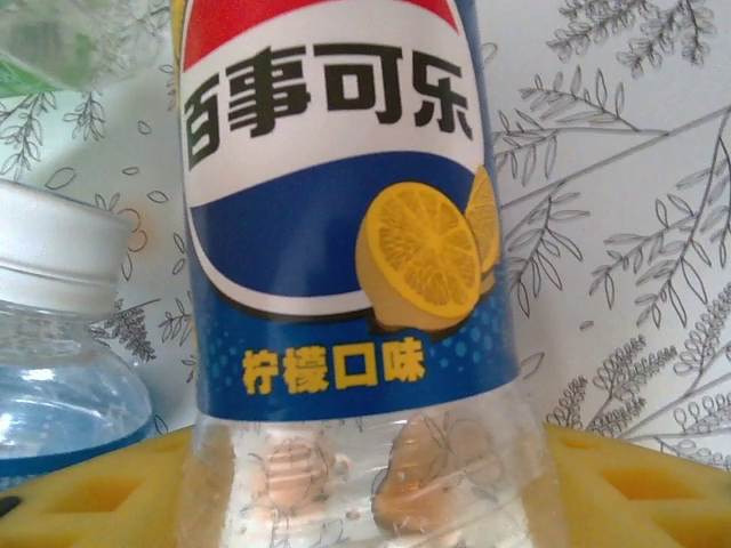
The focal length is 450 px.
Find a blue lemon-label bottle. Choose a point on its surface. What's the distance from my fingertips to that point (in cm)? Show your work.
Where the fingertips would meet: pixel (374, 443), depth ≈ 9.3 cm
Blue lemon-label bottle: pixel (367, 419), depth ≈ 6.6 cm
Forward = object depth − fingertip depth = 6.6 − 9.3 = -2.7 cm
Right of the fingertips ≈ -0.1 cm
Down from the fingertips ≈ -1.4 cm
Total distance = √(forward² + right² + down²) = √((-2.7)² + (-0.1)² + (-1.4)²) = 3.0 cm
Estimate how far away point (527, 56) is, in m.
0.11
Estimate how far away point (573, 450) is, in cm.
7.5
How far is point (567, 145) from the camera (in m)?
0.11
